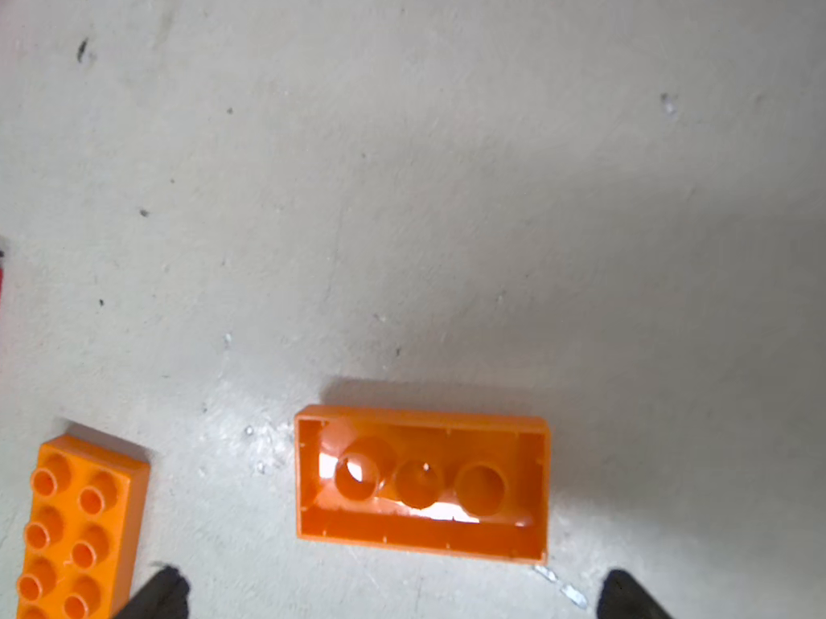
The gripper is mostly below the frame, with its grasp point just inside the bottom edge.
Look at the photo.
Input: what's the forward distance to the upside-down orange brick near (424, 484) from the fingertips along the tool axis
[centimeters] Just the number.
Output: 4.2
